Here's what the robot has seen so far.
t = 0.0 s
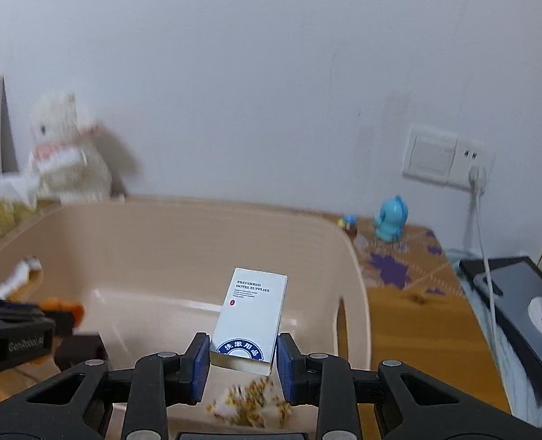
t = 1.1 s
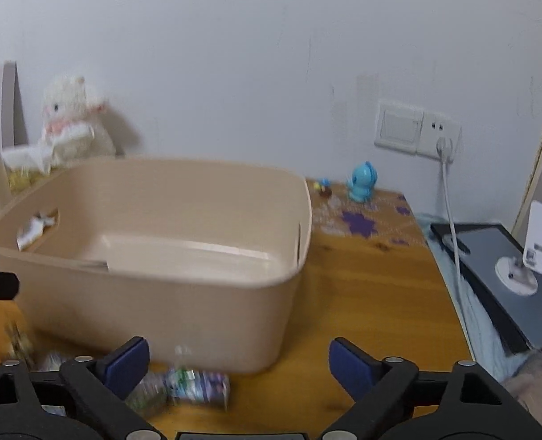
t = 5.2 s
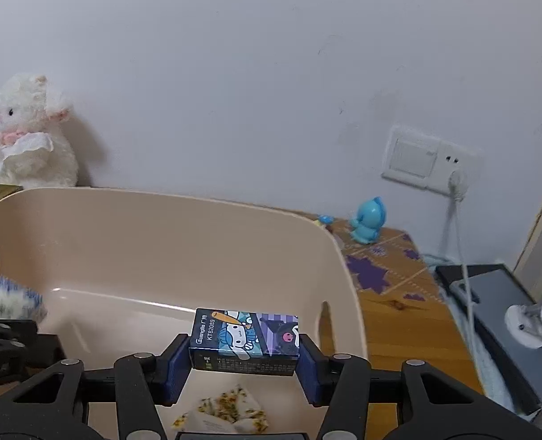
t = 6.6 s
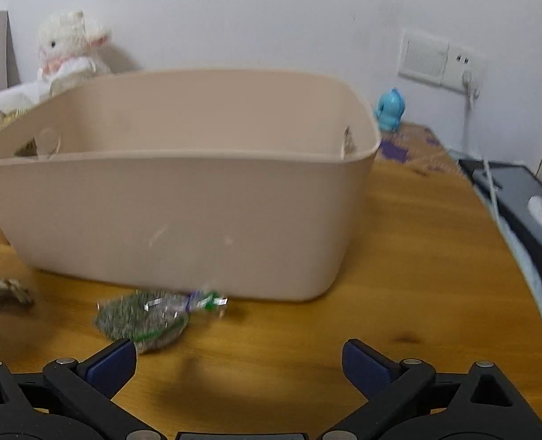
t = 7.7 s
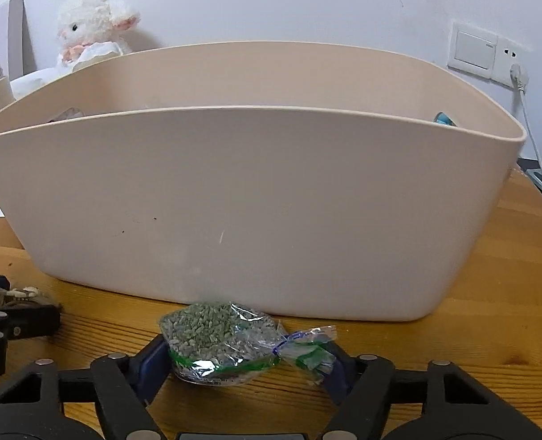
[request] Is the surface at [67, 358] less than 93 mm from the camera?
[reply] No
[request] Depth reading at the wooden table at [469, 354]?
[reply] 156 mm
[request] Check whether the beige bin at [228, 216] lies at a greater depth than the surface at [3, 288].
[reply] No
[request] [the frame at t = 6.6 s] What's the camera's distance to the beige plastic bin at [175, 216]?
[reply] 171 mm
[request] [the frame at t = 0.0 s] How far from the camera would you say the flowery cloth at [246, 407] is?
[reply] 219 mm
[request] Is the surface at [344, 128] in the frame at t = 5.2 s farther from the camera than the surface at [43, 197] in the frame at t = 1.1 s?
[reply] Yes
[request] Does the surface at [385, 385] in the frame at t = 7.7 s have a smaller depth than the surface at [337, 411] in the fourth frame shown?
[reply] Yes
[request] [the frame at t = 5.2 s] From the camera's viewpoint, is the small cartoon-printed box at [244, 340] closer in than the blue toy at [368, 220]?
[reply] Yes
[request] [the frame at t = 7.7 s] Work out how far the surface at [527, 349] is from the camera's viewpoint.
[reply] 154 mm
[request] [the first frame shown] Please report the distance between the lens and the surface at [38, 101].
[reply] 433 mm
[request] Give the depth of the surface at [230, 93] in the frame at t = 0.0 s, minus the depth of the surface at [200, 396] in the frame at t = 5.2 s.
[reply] 275 mm
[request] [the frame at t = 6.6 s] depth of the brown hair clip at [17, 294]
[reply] 206 mm
